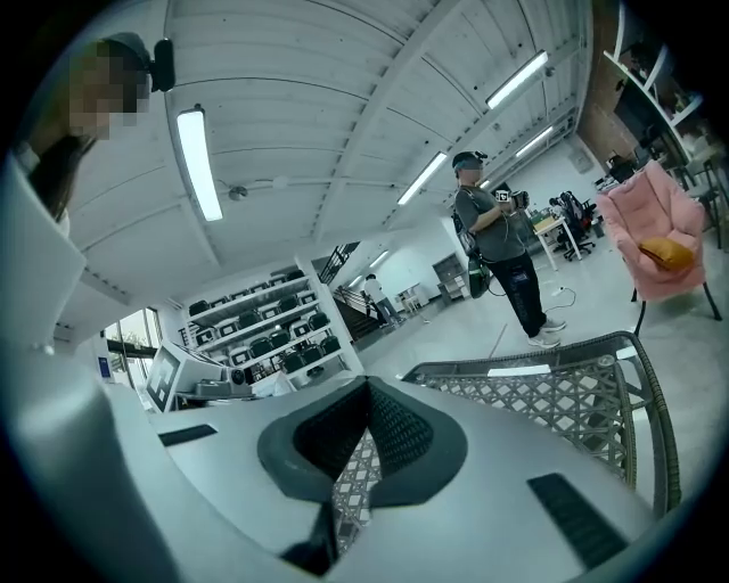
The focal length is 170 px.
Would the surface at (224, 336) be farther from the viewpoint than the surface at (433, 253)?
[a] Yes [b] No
b
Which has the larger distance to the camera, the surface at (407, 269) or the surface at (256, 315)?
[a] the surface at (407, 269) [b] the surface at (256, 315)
a
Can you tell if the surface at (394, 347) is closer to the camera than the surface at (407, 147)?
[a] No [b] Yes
a
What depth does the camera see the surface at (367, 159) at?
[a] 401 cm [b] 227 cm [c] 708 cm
b
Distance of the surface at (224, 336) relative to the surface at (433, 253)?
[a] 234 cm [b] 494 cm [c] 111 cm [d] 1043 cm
b
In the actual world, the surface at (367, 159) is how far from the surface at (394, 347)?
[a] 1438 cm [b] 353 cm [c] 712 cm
b
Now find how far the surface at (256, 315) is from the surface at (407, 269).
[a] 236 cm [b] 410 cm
b
